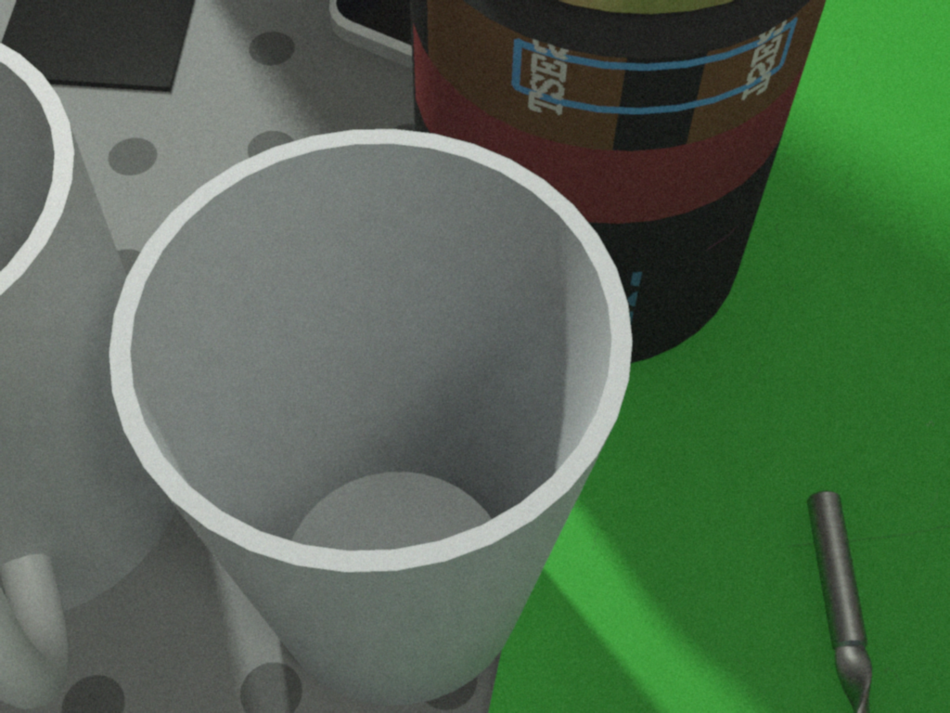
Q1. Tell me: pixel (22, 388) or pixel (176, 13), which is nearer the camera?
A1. pixel (22, 388)

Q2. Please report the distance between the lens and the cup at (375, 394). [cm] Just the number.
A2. 26.8

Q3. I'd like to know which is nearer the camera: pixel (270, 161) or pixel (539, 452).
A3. pixel (270, 161)

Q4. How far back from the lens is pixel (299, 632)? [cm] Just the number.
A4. 22.1

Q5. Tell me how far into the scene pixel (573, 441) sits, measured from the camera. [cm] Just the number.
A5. 21.6

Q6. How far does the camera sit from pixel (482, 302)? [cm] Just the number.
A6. 23.8

